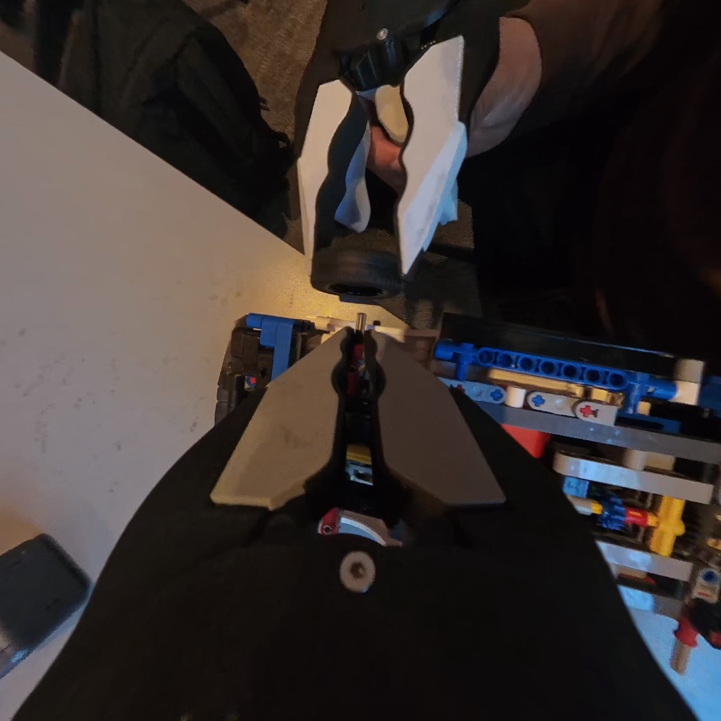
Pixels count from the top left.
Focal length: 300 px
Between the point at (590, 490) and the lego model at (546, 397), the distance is 1.9 in.
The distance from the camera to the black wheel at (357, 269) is 4.9 in.
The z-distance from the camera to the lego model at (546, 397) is 4.7 in.
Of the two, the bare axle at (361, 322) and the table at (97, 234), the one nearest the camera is the bare axle.
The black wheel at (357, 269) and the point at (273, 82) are 40.0 in apart.
